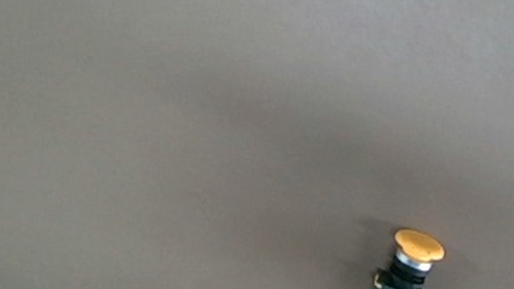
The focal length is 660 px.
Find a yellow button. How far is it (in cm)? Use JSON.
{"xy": [417, 245], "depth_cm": 49.2}
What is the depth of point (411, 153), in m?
0.509
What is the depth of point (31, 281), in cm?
54.2
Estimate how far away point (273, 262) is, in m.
0.526
